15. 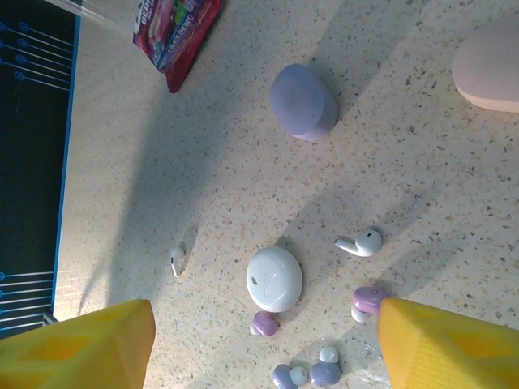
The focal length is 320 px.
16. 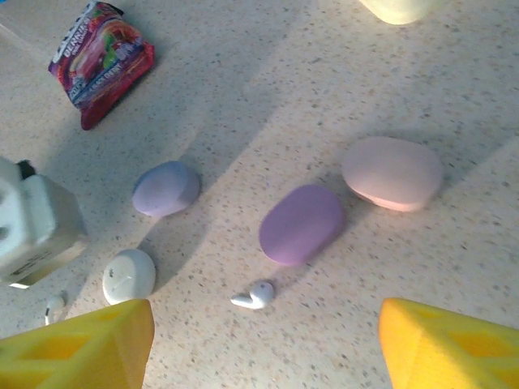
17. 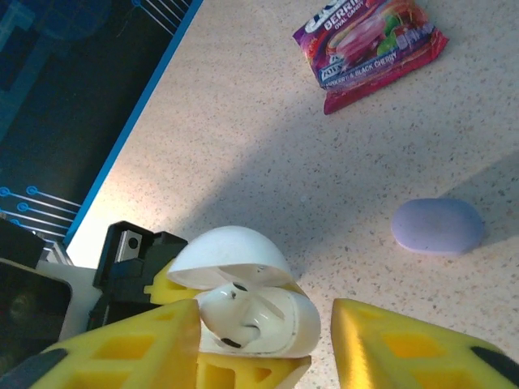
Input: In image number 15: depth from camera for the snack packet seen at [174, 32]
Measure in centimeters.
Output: Approximately 34.2 centimeters
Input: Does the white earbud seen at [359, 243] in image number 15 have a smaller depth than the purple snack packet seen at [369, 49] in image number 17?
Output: Yes
